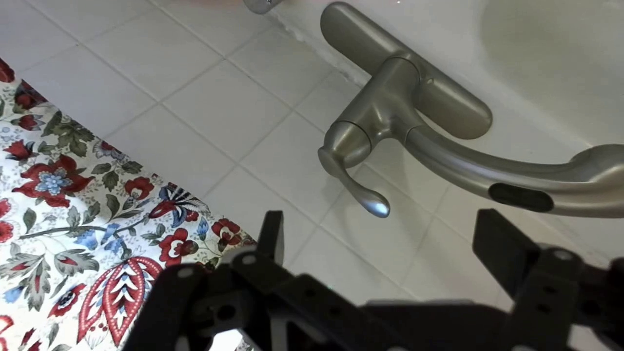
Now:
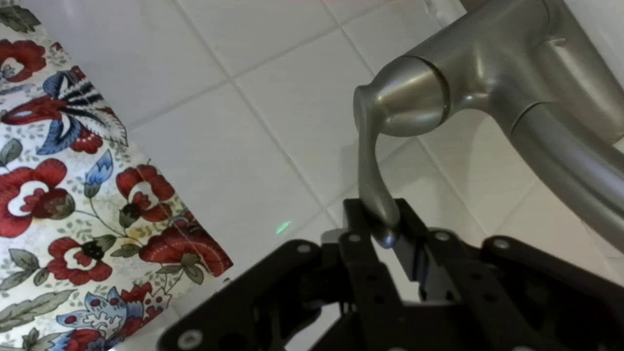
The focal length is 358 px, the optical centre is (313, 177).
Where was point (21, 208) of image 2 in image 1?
[174, 253]
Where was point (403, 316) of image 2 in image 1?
on the gripper
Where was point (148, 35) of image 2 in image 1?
[183, 152]
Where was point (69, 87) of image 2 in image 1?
[172, 193]
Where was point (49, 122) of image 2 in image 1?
[171, 211]
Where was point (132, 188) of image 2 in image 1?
[220, 231]
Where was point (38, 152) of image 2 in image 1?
[172, 226]
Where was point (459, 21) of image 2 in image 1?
[363, 90]
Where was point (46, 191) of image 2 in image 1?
[182, 243]
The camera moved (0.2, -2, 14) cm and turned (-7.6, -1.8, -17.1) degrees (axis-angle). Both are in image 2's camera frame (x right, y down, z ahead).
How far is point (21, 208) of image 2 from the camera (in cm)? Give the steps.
Same point in image 1: (174, 253)
Lens distortion: small
With the camera's turn undone = (174, 253) rotated by (7.6, 1.8, 17.1) degrees = (179, 163)
Disparity in x = 179 - 21 = 158 px
Pixels from centre = 179 - 313 = -134 px
Depth = (focal length × move right - pixels from centre × move ahead) / disparity = (358 × 0.2 - (-134) × 14) / 158 = (71.6 - (-1876)) / 158 = 1947.6 / 158 = 12.3 cm
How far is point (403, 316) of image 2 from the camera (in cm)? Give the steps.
Same point in image 1: it moves with the camera, so can't triangulate
Estimated depth ≈ 8.2 cm
